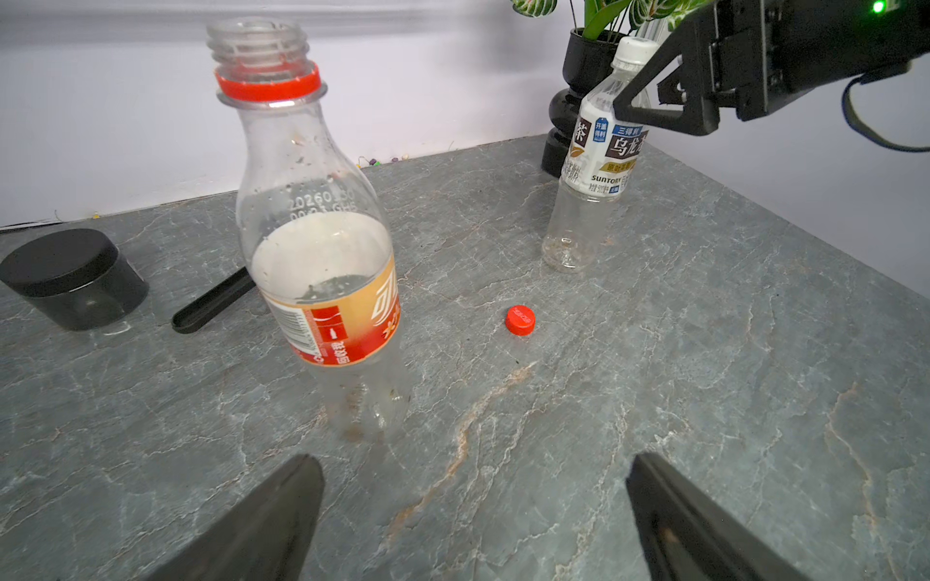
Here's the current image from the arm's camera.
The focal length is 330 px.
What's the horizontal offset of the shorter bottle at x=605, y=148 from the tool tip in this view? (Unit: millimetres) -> Roughly 125 millimetres to the right.
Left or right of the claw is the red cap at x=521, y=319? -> Right.
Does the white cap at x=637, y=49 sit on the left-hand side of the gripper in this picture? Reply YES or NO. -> NO.
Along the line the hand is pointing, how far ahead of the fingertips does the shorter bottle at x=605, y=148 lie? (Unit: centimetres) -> About 25.7 centimetres along the axis.
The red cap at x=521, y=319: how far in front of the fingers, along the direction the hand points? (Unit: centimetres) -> About 21.3 centimetres.
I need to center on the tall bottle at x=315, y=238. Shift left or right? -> Pretty sure it's left.
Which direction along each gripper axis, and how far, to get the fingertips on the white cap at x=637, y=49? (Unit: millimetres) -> In the gripper's frame, the offset from the fingertips to the white cap at x=637, y=49 is 134 millimetres to the right, 129 millimetres up and 250 millimetres forward.
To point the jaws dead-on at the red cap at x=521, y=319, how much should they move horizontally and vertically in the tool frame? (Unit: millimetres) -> Aligning the claw with the red cap at x=521, y=319 in the gripper's frame takes 52 millimetres to the right and 86 millimetres down.
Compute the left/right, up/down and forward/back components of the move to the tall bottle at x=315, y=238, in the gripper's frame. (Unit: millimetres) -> The gripper should go 59 millimetres to the left, 47 millimetres up and 56 millimetres forward.
